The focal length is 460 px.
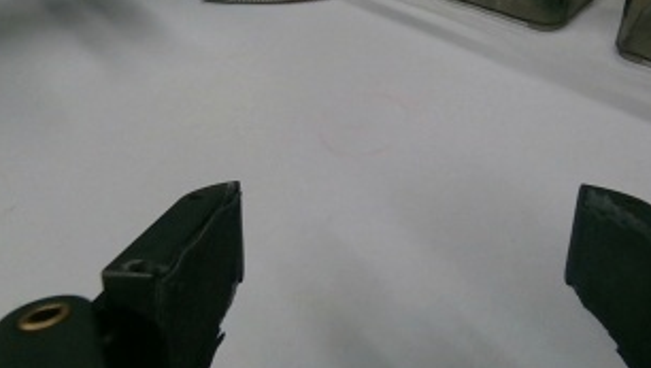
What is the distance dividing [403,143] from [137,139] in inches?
5.18

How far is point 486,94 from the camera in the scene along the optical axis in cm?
19.1

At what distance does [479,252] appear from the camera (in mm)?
144

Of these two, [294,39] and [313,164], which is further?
[294,39]

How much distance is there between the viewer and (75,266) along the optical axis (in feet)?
0.607

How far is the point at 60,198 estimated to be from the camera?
21.5 cm

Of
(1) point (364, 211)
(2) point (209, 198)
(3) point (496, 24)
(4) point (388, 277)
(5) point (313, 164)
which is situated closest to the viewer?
(2) point (209, 198)

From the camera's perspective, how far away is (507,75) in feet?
0.643

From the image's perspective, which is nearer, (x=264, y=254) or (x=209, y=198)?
(x=209, y=198)

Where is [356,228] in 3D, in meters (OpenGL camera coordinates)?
(0.011, -0.016, -0.162)

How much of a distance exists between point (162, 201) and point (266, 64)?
9.4 centimetres

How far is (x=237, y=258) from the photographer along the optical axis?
0.297 feet

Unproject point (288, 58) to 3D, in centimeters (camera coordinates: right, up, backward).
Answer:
(-1.9, 6.7, -24.7)

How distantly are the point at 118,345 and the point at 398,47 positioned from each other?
19.8 cm

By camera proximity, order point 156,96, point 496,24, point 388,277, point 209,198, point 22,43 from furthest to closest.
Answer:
point 22,43 → point 156,96 → point 496,24 → point 388,277 → point 209,198

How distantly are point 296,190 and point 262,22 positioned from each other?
14.4 centimetres

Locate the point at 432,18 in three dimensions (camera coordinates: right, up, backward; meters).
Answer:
(0.057, 0.088, -0.240)

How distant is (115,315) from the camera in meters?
0.066

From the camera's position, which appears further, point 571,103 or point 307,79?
point 307,79

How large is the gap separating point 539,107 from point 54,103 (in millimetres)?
261

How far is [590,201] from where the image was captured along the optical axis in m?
0.085

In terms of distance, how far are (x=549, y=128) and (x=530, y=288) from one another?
6.9cm

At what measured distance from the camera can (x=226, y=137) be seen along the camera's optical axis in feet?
0.705
